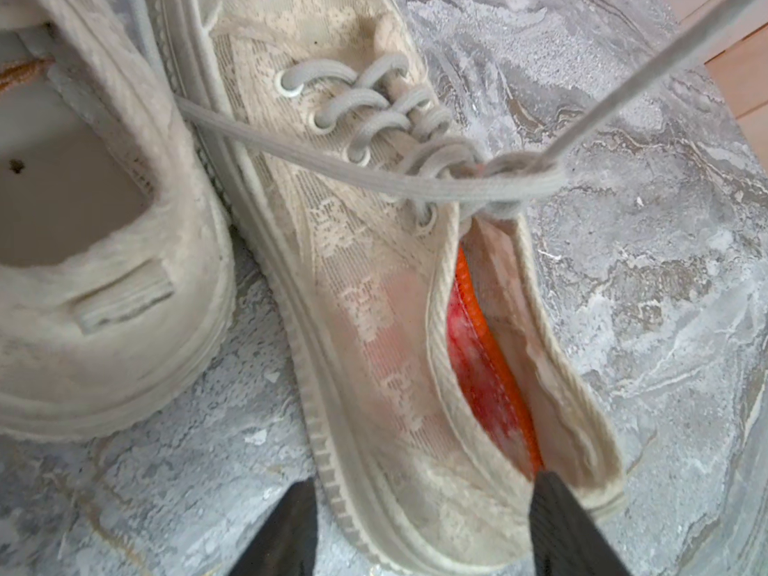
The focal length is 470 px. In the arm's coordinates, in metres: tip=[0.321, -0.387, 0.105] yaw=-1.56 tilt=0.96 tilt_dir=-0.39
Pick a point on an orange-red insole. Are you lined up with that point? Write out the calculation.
Orange-red insole: pixel (490, 389)
Where the gripper would land if lowered straight down: (309, 471)
Gap right in the image ≈ 0.040 m
Gap up in the image ≈ 0.023 m
Image right, in the arm's axes = (cos(yaw), sin(yaw)) = (cos(-1.56), sin(-1.56)) = (0.011, -1.000)
Image up, in the arm's axes = (-sin(yaw), cos(yaw)) = (1.000, 0.011)
Move = gap right × image right + gap up × image up = 0.040 × (0.011, -1.000) + 0.023 × (1.000, 0.011) = (0.023, -0.040) m
Goal = tip + move = (0.321, -0.387) + (0.023, -0.040) = (0.344, -0.427) m
Length of the move = √(0.023² + (-0.040)²) = 0.046 m
Lined up (within 0.02 m)? 0.046 ≥ 0.02, so no
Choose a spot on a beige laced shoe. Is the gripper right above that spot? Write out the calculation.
Beige laced shoe: pixel (286, 41)
Where the gripper would land if lowered straight down: (309, 471)
Gap right in the image ≈ -0.034 m
Gap up in the image ≈ 0.123 m
Image right, in the arm's axes = (cos(yaw), sin(yaw)) = (cos(-1.56), sin(-1.56)) = (0.011, -1.000)
Image up, in the arm's axes = (-sin(yaw), cos(yaw)) = (1.000, 0.011)
Move = gap right × image right + gap up × image up = -0.034 × (0.011, -1.000) + 0.123 × (1.000, 0.011) = (0.123, 0.035) m
Goal = tip + move = (0.321, -0.387) + (0.123, 0.035) = (0.444, -0.352) m
Length of the move = √(0.123² + 0.035²) = 0.128 m
Lined up (within 0.02 m)? 0.128 ≥ 0.02, so no
